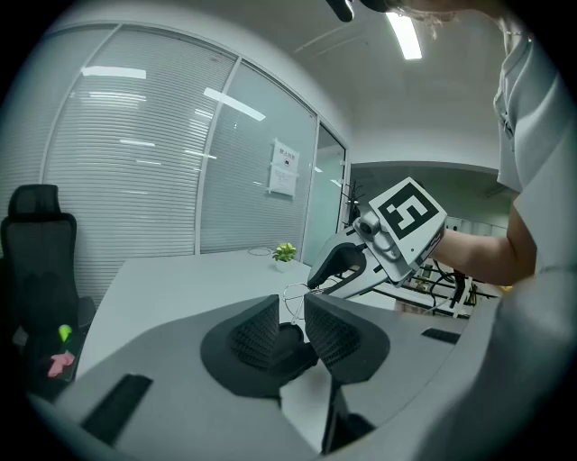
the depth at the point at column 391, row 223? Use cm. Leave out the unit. 13.3
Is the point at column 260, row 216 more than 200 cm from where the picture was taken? No.
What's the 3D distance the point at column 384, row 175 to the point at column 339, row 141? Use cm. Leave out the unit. 105.8
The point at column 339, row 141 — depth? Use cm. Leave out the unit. 181.4
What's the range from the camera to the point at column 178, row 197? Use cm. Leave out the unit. 65.6
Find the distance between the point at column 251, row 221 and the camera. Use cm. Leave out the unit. 103.6
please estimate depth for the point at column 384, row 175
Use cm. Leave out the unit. 208.3
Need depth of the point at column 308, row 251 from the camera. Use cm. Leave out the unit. 170.9
